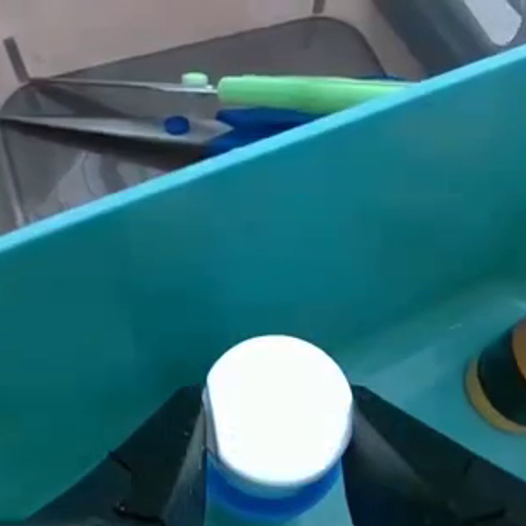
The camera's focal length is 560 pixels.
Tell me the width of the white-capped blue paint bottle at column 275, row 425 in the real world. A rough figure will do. approx. 24 millimeters
